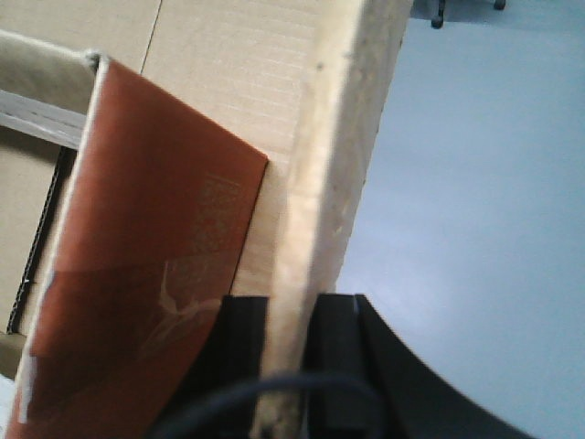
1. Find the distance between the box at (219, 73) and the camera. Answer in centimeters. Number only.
28.6
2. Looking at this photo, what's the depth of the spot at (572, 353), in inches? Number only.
39.8
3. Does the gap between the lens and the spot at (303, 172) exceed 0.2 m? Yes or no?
no
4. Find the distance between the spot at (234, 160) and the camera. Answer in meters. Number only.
0.225
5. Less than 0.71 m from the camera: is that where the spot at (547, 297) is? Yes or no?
no
